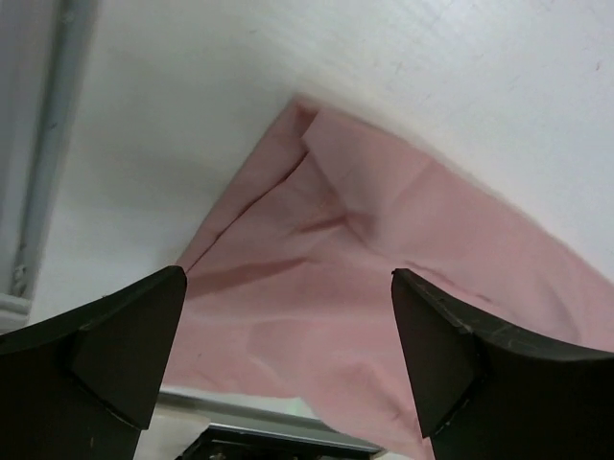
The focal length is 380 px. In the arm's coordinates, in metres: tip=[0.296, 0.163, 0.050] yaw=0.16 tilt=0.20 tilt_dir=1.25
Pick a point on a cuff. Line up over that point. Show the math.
Cuff: pixel (312, 129)
Spot straight below the gripper: (281, 212)
Offset right in the picture ≈ 0.014 m
Offset up in the picture ≈ 0.042 m
Picture right, in the arm's axes = (cos(yaw), sin(yaw)) = (cos(0.16), sin(0.16)) = (0.987, 0.159)
Picture up, in the arm's axes = (-sin(yaw), cos(yaw)) = (-0.159, 0.987)
Move = offset right × picture right + offset up × picture up = 0.014 × (0.987, 0.159) + 0.042 × (-0.159, 0.987) = (0.007, 0.044) m
Goal = tip + move = (0.296, 0.163) + (0.007, 0.044) = (0.303, 0.207) m
Distance to move = √(0.007² + 0.044²) = 0.045 m
Lined up before moving (within 0.02 m)? 0.045 ≥ 0.02, so no
